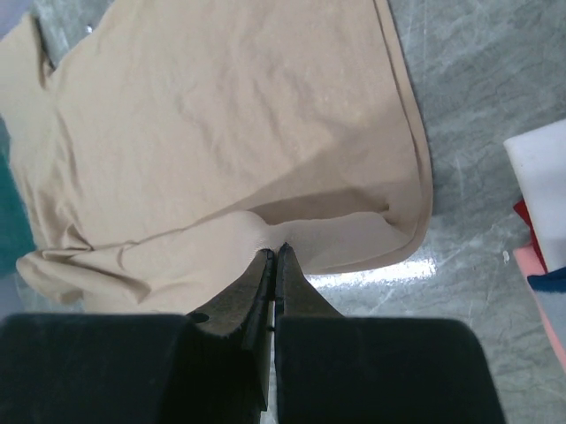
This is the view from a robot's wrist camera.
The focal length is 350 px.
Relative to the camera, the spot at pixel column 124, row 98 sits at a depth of 39.5cm.
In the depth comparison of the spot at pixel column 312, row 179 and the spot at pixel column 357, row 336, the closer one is the spot at pixel column 357, row 336.
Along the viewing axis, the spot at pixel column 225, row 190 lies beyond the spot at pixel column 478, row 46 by 13.2cm.
